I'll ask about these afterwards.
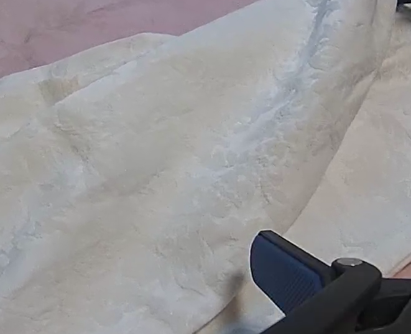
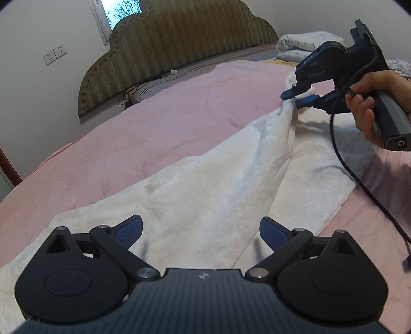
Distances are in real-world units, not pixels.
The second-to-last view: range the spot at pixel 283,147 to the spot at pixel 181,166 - 48 mm.
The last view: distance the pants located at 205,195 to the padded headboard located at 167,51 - 1462 mm.
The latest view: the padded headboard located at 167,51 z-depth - 1264 mm.
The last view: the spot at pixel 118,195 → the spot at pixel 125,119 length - 387 mm.
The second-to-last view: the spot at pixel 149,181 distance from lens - 205 mm.
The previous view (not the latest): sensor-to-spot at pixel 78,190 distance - 199 mm.
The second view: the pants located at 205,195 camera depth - 213 mm.
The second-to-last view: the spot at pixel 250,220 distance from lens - 193 mm.
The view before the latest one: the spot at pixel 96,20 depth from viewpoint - 316 mm.
